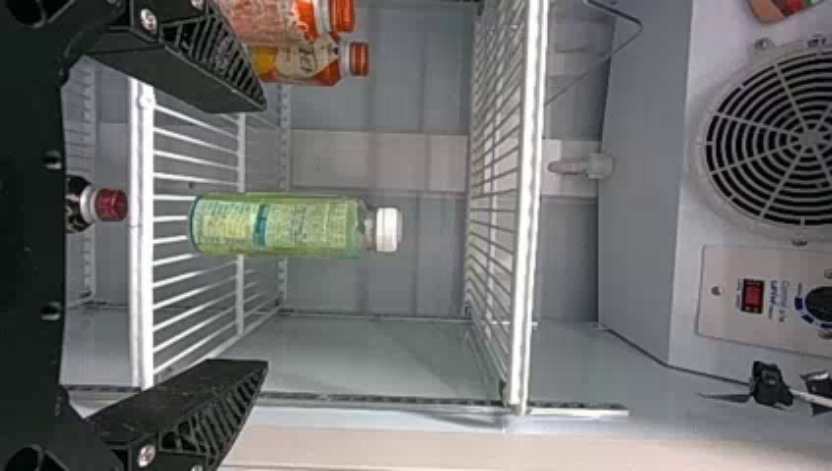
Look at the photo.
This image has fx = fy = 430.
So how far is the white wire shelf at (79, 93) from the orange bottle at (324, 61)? 417 mm
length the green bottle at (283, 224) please 180 mm
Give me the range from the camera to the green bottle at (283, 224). 366 mm
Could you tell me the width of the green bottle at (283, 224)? 55 mm
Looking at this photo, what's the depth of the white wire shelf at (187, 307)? 632 mm
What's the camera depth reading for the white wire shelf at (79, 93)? 619 mm
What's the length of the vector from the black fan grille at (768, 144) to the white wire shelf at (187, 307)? 743 mm
